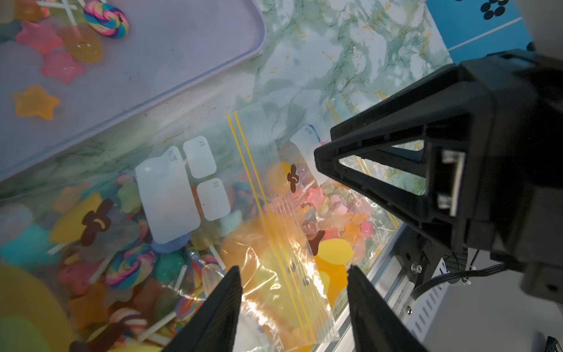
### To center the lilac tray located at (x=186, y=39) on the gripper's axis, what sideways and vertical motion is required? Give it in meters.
Left by 0.098 metres, up by 0.103 metres.

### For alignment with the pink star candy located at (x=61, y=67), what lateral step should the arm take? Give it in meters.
Left by 0.169 metres.

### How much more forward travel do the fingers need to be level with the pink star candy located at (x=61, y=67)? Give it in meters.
0.097 metres.

